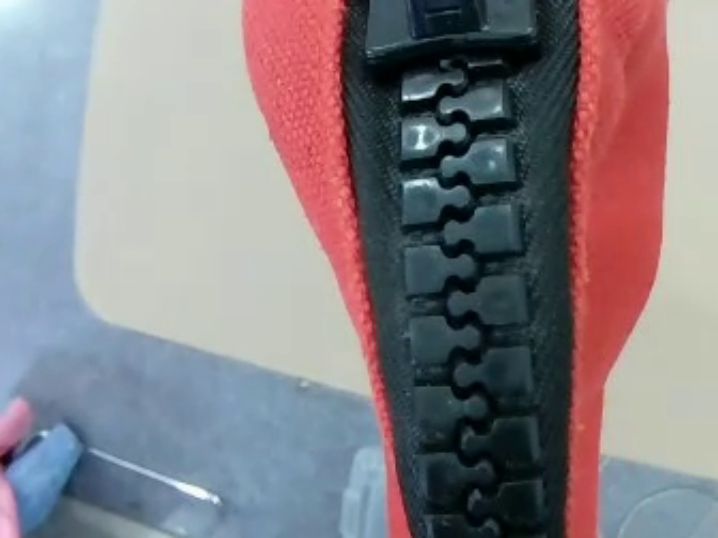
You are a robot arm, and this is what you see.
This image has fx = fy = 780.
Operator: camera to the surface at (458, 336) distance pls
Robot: 80 mm.
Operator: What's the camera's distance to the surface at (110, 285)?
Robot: 494 mm.
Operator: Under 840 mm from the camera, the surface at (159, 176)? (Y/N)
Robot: Y.
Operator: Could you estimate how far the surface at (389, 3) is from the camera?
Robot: 88 mm.
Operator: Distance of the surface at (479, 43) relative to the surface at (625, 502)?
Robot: 1413 mm.
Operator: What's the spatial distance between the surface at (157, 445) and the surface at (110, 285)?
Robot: 1239 mm.
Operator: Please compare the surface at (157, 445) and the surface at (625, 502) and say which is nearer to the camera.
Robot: The surface at (625, 502).
